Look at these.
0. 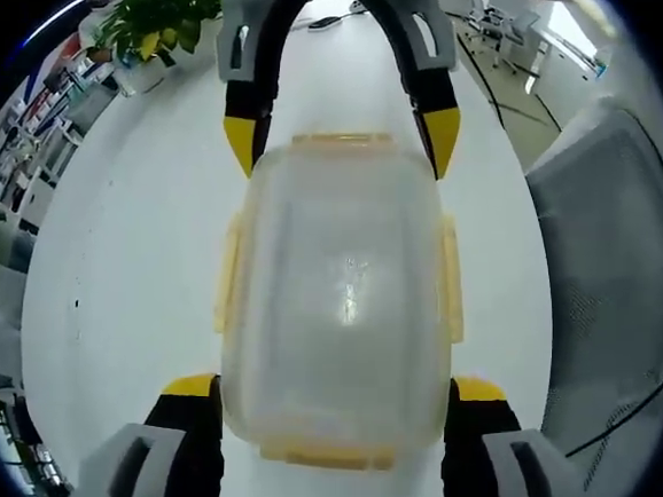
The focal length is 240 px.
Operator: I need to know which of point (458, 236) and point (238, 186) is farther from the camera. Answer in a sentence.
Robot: Of point (458, 236) and point (238, 186), the camera is farther from point (238, 186).
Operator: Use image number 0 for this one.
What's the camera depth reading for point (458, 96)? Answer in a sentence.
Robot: Along the camera's viewing axis, point (458, 96) is 26.2 cm out.
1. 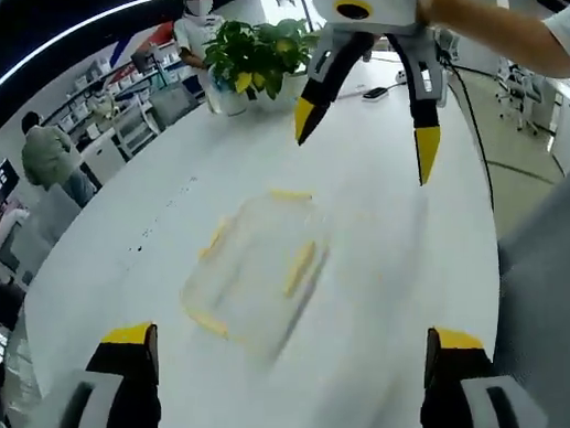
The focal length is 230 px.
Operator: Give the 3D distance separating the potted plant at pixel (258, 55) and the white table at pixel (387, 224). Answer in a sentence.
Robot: Measured point to point, the potted plant at pixel (258, 55) and the white table at pixel (387, 224) are 55.8 cm apart.
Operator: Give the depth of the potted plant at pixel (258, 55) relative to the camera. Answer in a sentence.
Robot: The scene depth at the potted plant at pixel (258, 55) is 54.0 cm.
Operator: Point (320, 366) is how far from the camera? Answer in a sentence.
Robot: Point (320, 366) has a depth from the camera of 20.2 cm.
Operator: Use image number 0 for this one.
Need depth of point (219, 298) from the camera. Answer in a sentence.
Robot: The depth of point (219, 298) is 18.7 cm.
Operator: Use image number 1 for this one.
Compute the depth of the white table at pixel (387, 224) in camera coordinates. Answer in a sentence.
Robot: The range from the camera to the white table at pixel (387, 224) is 30.7 cm.
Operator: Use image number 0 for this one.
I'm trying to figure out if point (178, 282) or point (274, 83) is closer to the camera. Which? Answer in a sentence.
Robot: The nearer to the camera, of point (178, 282) and point (274, 83), is point (274, 83).
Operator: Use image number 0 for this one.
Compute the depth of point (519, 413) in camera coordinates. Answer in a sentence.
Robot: The scene depth at point (519, 413) is 12.2 cm.
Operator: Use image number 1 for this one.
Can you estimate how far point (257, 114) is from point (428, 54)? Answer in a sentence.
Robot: Point (428, 54) and point (257, 114) are 69.0 cm apart.
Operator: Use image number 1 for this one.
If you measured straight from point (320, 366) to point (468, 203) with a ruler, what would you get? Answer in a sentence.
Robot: Measured point to point, point (320, 366) and point (468, 203) are 32.4 cm apart.
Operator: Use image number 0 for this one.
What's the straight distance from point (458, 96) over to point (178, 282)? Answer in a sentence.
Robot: A string stretched from point (458, 96) to point (178, 282) would measure 41.5 cm.
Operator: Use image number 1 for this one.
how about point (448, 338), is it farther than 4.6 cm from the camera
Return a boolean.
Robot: True
